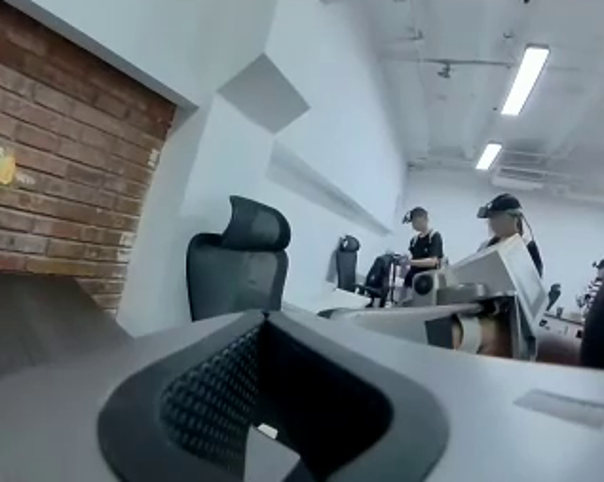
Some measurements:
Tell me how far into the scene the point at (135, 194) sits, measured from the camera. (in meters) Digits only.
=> 0.862
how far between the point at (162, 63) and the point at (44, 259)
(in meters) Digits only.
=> 0.674
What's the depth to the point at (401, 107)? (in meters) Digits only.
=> 3.423
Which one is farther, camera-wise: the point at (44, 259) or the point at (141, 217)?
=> point at (141, 217)
